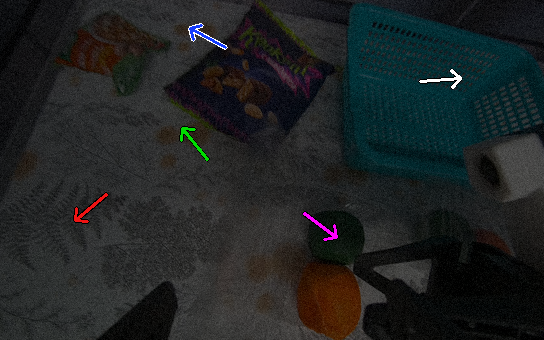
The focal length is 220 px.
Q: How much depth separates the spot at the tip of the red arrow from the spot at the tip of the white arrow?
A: 13.9 cm.
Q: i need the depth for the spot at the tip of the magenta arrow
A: 25.1 cm.
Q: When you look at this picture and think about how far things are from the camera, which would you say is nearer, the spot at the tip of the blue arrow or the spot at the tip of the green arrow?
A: The spot at the tip of the green arrow.
